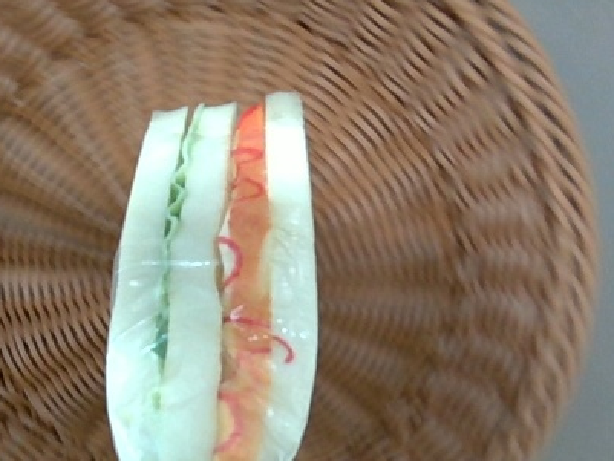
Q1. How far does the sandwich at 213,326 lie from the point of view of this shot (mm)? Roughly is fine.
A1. 134

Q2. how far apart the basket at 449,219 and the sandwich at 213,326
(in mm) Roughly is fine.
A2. 152

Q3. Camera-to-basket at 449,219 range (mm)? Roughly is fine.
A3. 260

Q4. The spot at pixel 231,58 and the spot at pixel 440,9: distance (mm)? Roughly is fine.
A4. 84

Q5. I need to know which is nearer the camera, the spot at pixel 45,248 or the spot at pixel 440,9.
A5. spot at pixel 440,9

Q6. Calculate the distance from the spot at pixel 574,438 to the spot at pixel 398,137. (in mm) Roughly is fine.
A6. 174

